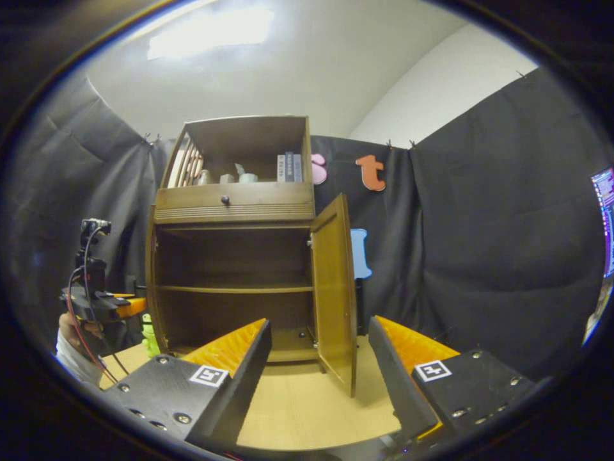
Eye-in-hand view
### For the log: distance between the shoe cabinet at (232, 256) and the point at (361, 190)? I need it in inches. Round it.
32 in.

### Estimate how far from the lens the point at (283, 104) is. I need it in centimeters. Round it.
194 cm.

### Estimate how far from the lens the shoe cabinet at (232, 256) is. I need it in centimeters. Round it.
91 cm.

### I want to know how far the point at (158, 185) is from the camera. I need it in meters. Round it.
0.92 m.

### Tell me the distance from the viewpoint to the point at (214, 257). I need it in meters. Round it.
0.89 m.

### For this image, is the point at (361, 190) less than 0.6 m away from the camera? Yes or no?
No.

